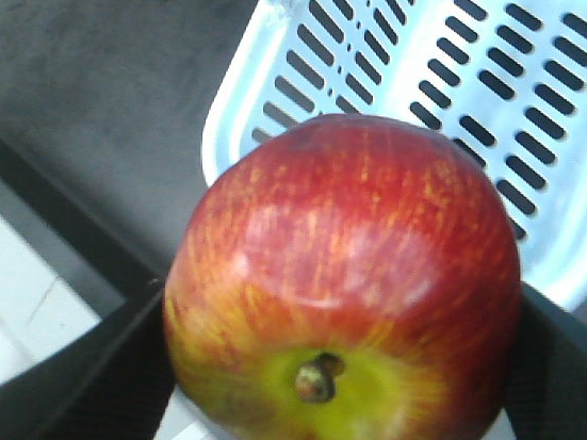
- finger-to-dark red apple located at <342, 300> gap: 4.4 centimeters
